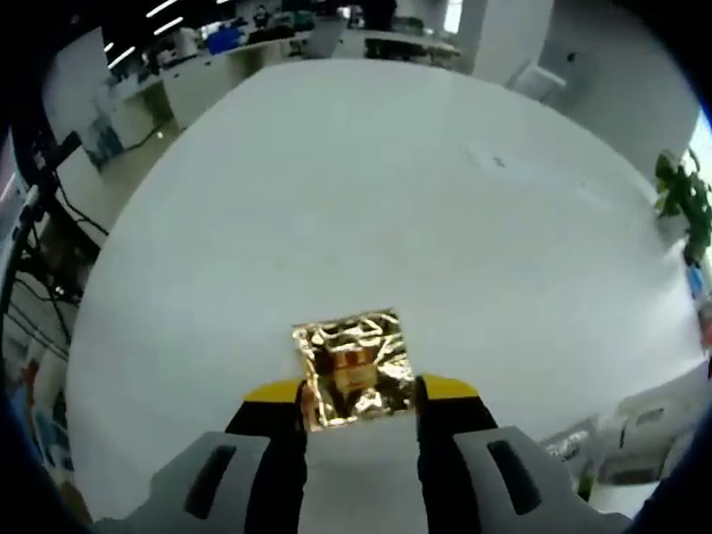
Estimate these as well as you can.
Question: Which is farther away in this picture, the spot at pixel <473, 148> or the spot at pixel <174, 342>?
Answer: The spot at pixel <473, 148>

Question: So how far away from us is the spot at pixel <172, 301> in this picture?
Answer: 6 inches

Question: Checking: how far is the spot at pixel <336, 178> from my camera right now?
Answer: 8 inches

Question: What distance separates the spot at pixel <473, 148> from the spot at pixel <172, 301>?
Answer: 14 inches

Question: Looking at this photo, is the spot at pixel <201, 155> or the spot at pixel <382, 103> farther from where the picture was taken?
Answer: The spot at pixel <382, 103>

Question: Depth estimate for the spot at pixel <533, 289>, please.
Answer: 6 inches

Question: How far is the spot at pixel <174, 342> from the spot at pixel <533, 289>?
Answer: 11 inches

